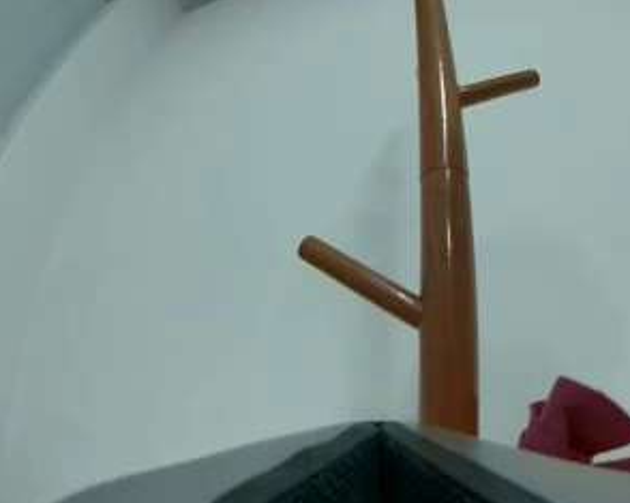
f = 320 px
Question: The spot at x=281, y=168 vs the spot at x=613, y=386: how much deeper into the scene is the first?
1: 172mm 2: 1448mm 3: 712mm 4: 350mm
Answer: 4

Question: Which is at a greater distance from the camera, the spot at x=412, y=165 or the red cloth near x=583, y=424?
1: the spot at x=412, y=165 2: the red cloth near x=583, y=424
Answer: 1

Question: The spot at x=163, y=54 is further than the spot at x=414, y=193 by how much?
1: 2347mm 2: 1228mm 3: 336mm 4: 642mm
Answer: 4

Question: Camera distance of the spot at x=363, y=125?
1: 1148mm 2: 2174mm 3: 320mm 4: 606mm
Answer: 4

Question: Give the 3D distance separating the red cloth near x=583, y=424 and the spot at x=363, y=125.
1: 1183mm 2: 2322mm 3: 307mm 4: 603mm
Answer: 4

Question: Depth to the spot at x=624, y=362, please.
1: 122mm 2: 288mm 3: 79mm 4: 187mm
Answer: 2

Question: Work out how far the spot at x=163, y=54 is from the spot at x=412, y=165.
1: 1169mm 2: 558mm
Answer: 1

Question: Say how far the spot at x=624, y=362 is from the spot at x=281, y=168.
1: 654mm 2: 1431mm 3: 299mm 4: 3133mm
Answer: 1

